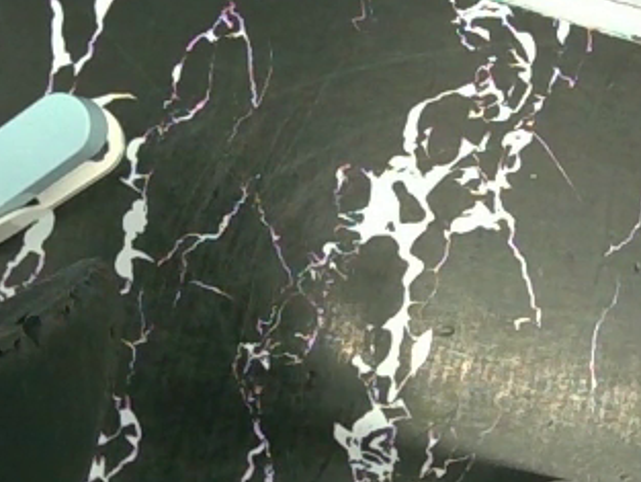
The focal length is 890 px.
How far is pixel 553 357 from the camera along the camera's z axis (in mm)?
335

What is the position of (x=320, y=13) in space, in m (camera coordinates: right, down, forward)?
(0.000, -0.089, 0.341)

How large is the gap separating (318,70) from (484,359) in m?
0.127

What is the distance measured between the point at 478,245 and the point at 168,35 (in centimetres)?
14.2

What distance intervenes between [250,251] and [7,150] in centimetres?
9.1

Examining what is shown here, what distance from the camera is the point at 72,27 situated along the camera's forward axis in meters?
0.337

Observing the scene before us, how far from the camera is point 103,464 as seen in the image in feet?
1.074

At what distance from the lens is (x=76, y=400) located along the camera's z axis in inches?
5.11

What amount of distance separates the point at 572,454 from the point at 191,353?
0.147 m

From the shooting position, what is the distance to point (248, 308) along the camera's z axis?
0.333m

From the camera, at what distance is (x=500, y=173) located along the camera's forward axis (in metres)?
0.339

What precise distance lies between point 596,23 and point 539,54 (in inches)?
1.12

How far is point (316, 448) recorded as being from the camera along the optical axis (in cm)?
33.0

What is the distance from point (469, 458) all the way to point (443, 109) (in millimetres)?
132

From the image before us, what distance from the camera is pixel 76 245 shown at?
0.332 meters

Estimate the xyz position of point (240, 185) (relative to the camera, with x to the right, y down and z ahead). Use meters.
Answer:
(-0.029, -0.021, 0.335)

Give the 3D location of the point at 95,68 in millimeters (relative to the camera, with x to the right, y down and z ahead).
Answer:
(-84, -65, 336)

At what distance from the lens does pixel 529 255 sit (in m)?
0.337
